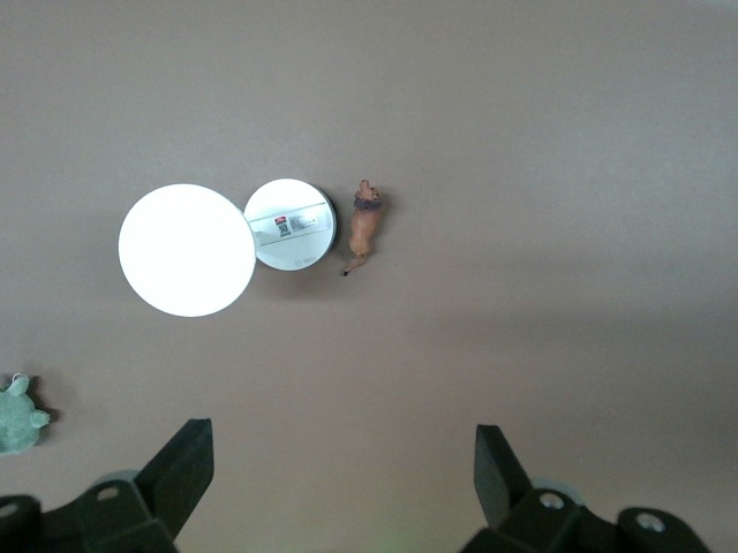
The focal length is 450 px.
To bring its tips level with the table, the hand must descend 45.6 centimetres.
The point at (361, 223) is 6.1 centimetres above the table.
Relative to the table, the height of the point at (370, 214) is 6.3 centimetres.
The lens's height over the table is 60.8 centimetres.
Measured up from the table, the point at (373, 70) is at 0.0 centimetres.
